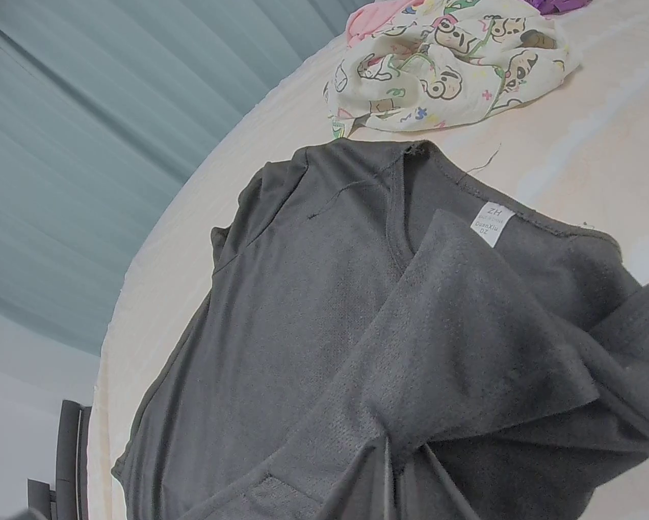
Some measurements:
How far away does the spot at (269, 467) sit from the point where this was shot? 13 cm
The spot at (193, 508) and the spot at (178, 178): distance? 159 cm
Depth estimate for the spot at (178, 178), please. 143 cm
